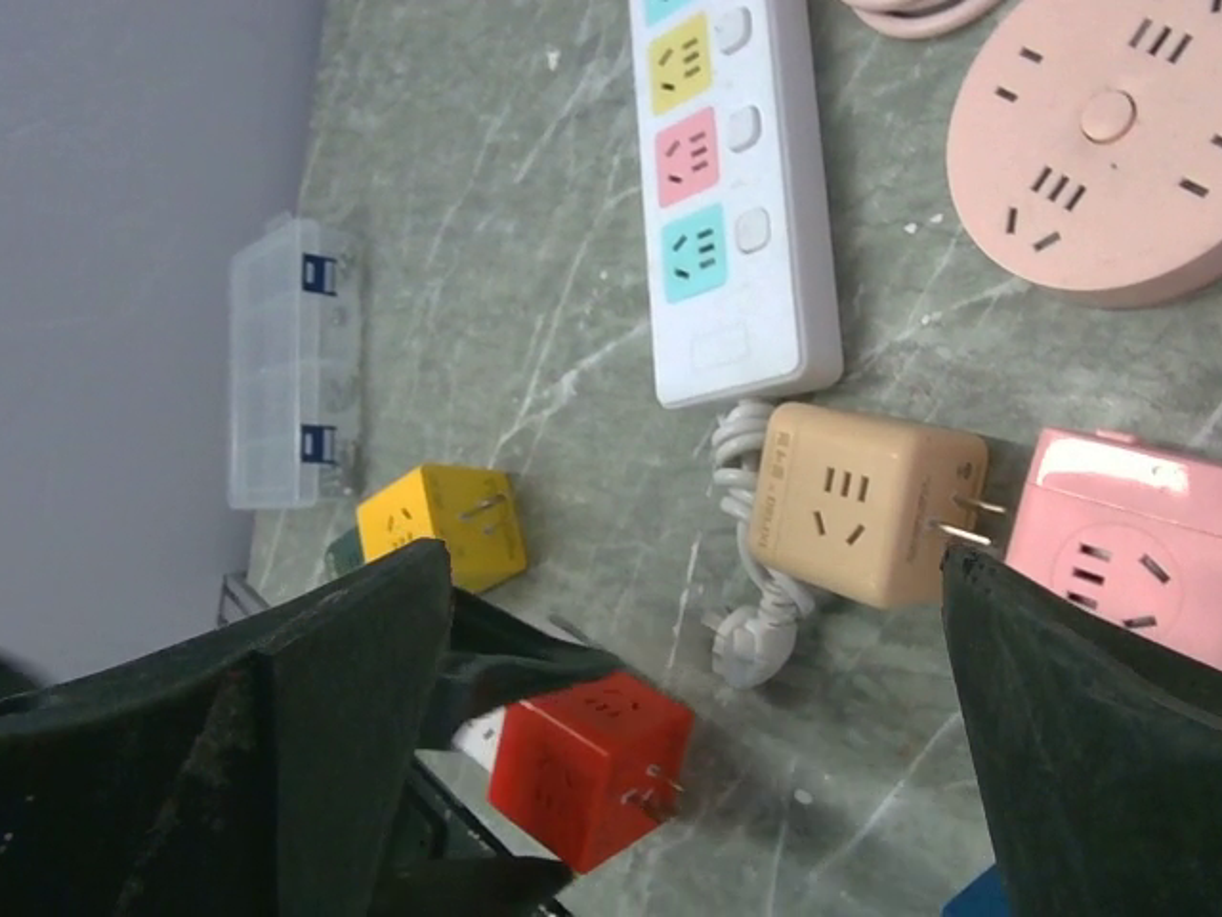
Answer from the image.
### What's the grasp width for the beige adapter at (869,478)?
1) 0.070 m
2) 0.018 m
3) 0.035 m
1

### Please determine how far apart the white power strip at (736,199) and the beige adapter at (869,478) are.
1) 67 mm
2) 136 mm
2

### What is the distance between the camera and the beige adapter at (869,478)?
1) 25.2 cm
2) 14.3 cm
1

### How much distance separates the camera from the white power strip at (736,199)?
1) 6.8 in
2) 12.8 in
2

